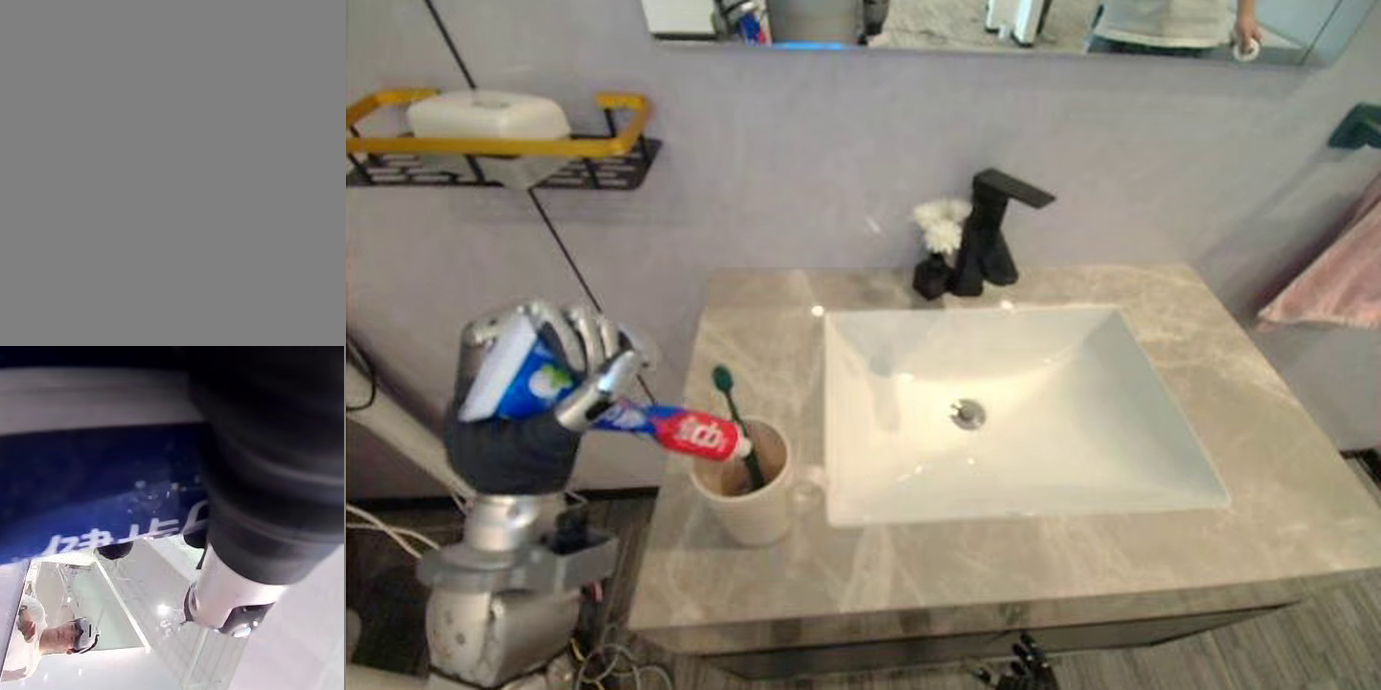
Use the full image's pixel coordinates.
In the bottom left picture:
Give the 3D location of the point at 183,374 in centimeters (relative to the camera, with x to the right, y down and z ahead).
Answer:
(0.3, -3.6, 7.2)

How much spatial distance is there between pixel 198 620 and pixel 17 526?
0.292 feet

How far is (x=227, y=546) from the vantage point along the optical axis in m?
0.09

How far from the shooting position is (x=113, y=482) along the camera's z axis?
0.250ft

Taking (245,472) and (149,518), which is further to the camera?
(149,518)

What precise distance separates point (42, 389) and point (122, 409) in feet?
0.06

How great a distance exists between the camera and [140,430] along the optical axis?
7.4cm

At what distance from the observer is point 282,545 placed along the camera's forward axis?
0.07 m

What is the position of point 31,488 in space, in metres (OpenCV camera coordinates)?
(-0.032, -0.007, 0.070)

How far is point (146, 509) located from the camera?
0.08 m

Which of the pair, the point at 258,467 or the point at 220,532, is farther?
the point at 220,532

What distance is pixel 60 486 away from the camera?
0.07m

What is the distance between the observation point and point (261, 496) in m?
0.07

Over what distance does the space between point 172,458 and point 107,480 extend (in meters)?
0.02

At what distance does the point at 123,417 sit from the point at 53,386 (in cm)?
1.6

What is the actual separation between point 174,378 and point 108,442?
0.02 metres

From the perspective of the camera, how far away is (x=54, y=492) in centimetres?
7.2

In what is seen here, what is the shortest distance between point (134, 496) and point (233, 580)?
4.4cm

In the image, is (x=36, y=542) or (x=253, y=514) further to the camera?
(x=36, y=542)

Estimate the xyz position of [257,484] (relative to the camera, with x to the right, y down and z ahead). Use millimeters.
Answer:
(20, -8, 65)

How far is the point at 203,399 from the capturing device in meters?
0.06
